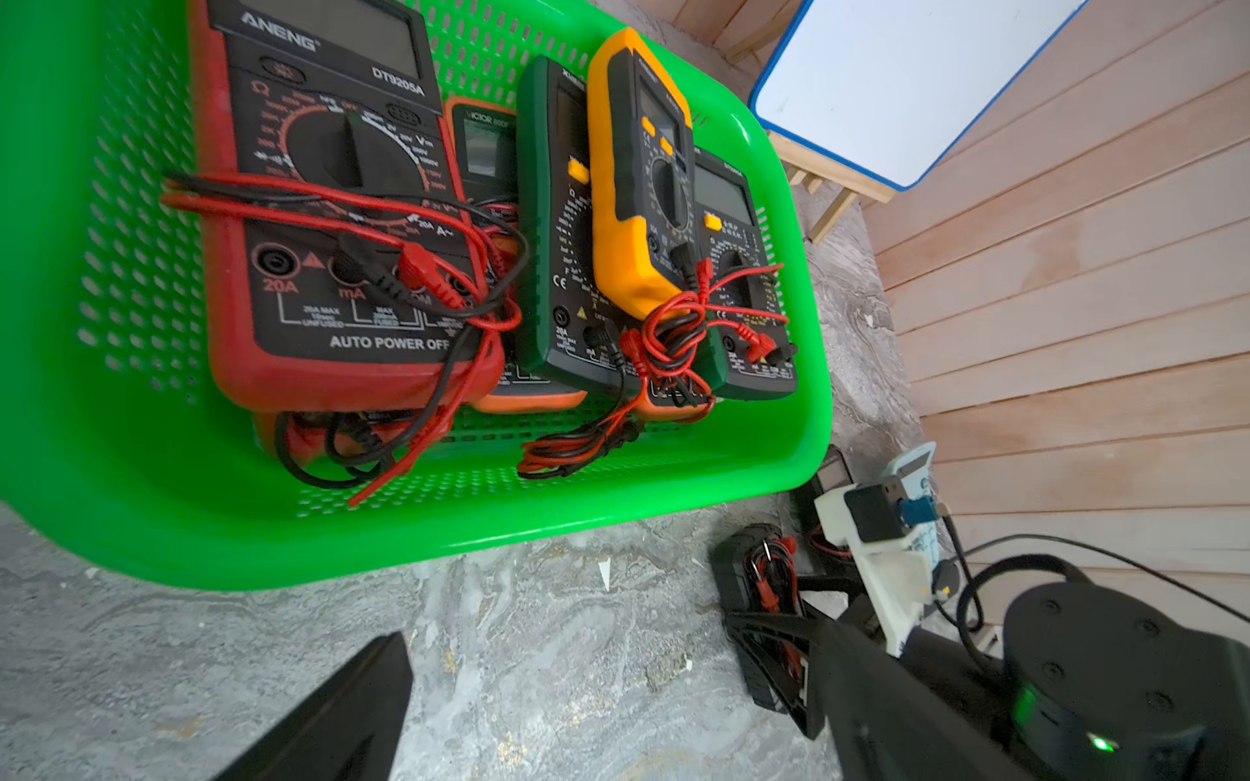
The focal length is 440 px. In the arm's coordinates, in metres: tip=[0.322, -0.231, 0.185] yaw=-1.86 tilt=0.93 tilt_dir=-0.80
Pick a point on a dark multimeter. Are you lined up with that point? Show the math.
Dark multimeter: pixel (763, 575)
Going straight down, the gripper lands at: (435, 587)
Error right in the image ≈ 0.227 m
Error up in the image ≈ 0.000 m
Image right, in the arm's axes = (cos(yaw), sin(yaw)) = (cos(-1.86), sin(-1.86)) = (-0.285, -0.958)
Image up, in the arm's axes = (-sin(yaw), cos(yaw)) = (0.958, -0.285)
Move = error right × image right + error up × image up = 0.227 × (-0.285, -0.958) + 0.000 × (0.958, -0.285) = (-0.065, -0.217) m
Goal = tip + move = (0.322, -0.231) + (-0.065, -0.217) = (0.257, -0.448) m
Length of the move = √((-0.065)² + (-0.217)²) = 0.227 m
Lined up (within 0.02 m)? 0.227 ≥ 0.02, so no
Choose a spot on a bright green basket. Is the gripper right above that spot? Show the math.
Bright green basket: pixel (405, 541)
Going straight down, the gripper lands at: (435, 587)
Error right in the image ≈ -0.033 m
Error up in the image ≈ 0.022 m
Image right, in the arm's axes = (cos(yaw), sin(yaw)) = (cos(-1.86), sin(-1.86)) = (-0.285, -0.958)
Image up, in the arm's axes = (-sin(yaw), cos(yaw)) = (0.958, -0.285)
Move = error right × image right + error up × image up = -0.033 × (-0.285, -0.958) + 0.022 × (0.958, -0.285) = (0.030, 0.025) m
Goal = tip + move = (0.322, -0.231) + (0.030, 0.025) = (0.352, -0.206) m
Length of the move = √(0.030² + 0.025²) = 0.039 m
Lined up (within 0.02 m)? 0.039 ≥ 0.02, so no
